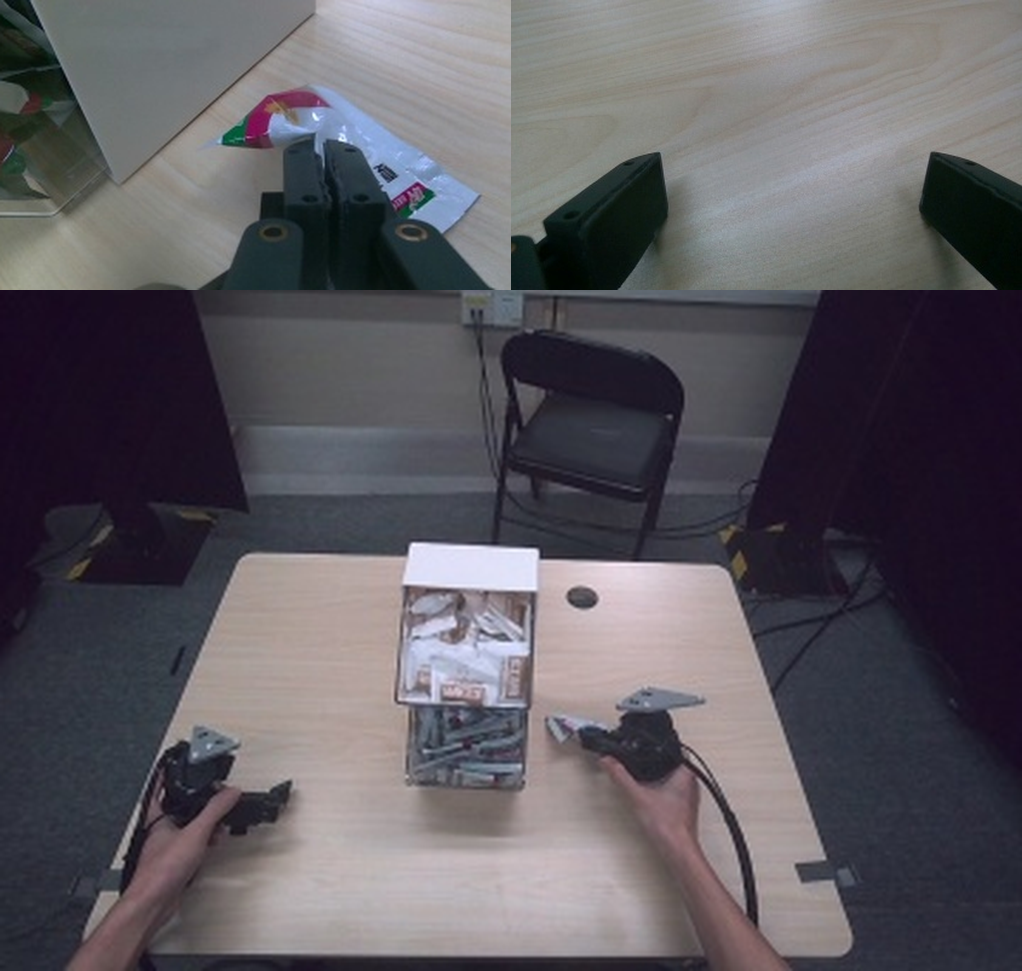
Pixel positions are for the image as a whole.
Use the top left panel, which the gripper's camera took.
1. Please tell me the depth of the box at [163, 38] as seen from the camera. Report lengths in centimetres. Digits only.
13.4
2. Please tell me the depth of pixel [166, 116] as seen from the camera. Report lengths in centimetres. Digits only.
15.2
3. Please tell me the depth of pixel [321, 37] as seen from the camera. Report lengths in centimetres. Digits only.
17.8
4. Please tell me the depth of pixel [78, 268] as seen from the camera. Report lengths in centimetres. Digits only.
13.7
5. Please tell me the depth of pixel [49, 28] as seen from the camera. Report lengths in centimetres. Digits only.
10.7
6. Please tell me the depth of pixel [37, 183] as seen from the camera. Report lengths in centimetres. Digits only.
13.8
